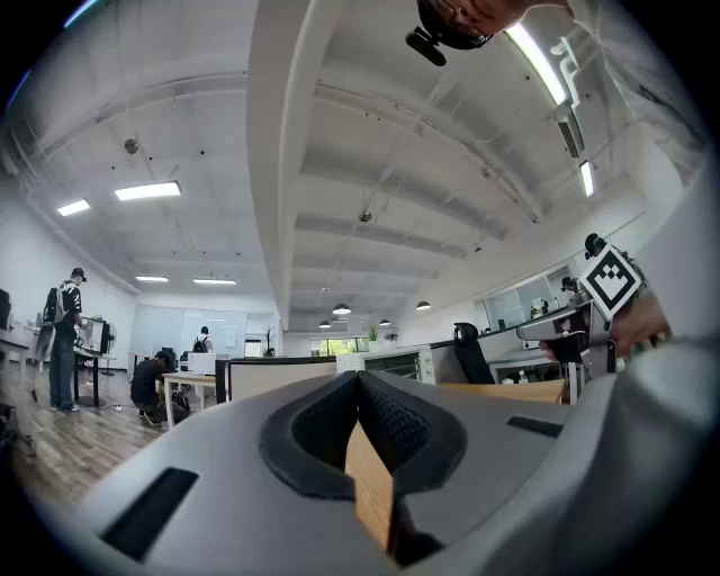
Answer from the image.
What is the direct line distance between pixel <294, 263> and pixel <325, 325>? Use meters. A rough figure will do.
Best guess: 2.61 m.

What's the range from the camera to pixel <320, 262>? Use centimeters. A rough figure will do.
475 cm.

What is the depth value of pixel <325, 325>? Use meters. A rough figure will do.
Depth: 6.04 m.

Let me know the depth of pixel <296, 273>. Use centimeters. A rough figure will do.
503 cm from the camera.

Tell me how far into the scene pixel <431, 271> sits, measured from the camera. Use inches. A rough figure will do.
I'd say 233 in.

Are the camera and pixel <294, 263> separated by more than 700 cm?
no

